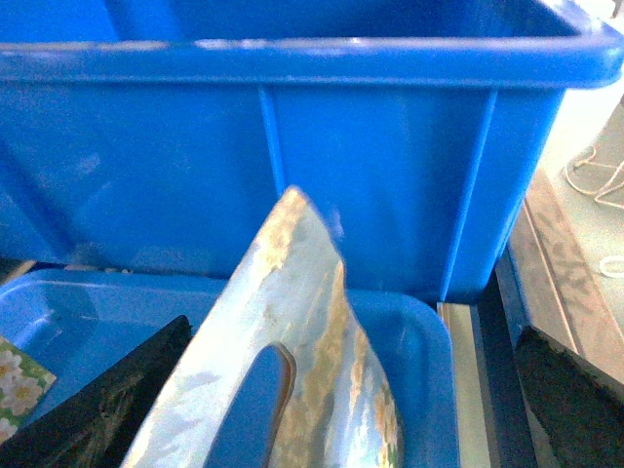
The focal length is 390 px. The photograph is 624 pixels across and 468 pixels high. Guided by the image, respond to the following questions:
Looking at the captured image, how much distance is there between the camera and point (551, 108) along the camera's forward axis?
156 mm

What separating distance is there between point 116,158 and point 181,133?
4.8 cm

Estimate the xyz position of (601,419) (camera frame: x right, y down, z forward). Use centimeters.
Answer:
(5.2, 3.3, 7.3)

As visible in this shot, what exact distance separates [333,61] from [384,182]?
65 mm

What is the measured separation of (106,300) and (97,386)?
0.769 ft

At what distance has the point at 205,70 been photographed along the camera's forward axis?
0.161 m

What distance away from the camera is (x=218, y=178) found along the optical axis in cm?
20.8

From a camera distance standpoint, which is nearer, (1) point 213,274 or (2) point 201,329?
(2) point 201,329

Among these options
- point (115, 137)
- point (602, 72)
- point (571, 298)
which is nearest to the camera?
point (602, 72)

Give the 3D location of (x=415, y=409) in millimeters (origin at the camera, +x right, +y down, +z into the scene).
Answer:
(50, 89, 206)

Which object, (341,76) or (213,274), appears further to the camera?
(213,274)

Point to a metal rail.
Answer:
(507, 389)

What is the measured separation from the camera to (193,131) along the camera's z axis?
189 millimetres

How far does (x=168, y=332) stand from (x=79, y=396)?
2.1 centimetres

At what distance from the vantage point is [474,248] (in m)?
0.216

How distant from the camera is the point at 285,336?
0.091 meters

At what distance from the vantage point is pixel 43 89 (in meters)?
0.187

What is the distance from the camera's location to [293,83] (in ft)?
0.521
